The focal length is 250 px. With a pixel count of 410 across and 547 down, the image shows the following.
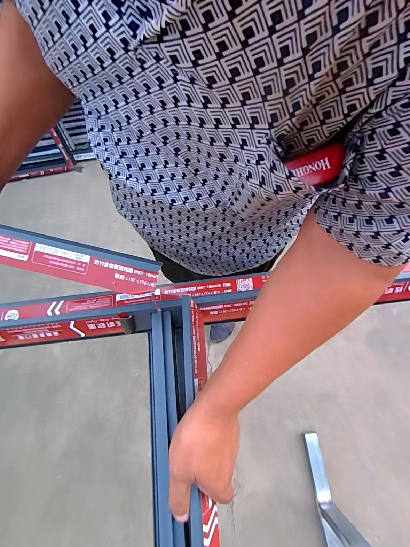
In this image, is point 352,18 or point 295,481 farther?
point 295,481

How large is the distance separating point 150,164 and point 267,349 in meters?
0.225

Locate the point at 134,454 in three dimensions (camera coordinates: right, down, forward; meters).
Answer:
(-0.299, 0.765, 1.053)

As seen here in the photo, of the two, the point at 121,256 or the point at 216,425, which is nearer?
the point at 216,425

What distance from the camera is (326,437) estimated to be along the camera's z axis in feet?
3.435

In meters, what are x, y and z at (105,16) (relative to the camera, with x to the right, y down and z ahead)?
(-0.057, -0.148, 0.144)

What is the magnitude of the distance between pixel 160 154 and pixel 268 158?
0.398 ft

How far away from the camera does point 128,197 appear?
1.011ft

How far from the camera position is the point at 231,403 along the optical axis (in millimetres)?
268

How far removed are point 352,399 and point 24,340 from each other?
1.257m

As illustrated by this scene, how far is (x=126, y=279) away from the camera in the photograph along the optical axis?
1.050 ft

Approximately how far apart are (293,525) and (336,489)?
21.8cm

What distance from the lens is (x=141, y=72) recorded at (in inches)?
6.42

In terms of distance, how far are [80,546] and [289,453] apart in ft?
2.923

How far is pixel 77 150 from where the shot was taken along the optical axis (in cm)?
169.7

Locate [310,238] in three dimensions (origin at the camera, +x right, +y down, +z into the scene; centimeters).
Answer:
(10.3, -3.4, 24.3)

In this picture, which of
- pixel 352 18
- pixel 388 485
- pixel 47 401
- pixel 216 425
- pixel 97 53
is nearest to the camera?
pixel 352 18

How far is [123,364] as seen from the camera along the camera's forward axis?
1.200 m

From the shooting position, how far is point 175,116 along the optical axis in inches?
7.42

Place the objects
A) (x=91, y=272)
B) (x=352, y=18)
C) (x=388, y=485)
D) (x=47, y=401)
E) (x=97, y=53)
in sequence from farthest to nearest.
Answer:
(x=47, y=401) → (x=388, y=485) → (x=91, y=272) → (x=97, y=53) → (x=352, y=18)

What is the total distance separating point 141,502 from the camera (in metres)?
0.977

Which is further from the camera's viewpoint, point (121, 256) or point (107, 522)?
point (107, 522)

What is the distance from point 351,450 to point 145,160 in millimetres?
1313
